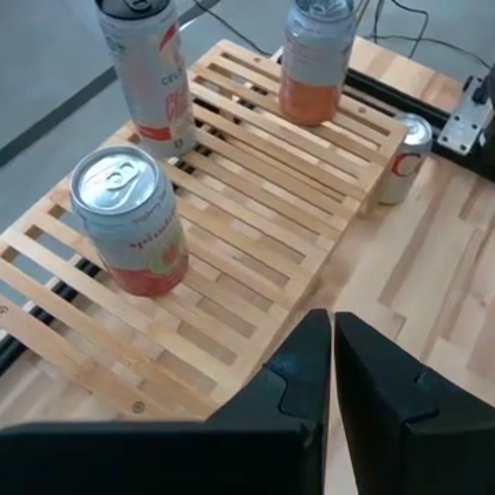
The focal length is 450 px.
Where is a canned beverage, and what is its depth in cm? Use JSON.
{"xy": [124, 200], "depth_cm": 27.5}
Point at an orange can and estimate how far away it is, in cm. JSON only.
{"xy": [322, 26], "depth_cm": 38.1}
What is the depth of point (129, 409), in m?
0.329
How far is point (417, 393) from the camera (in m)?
0.065
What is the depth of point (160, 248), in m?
0.309
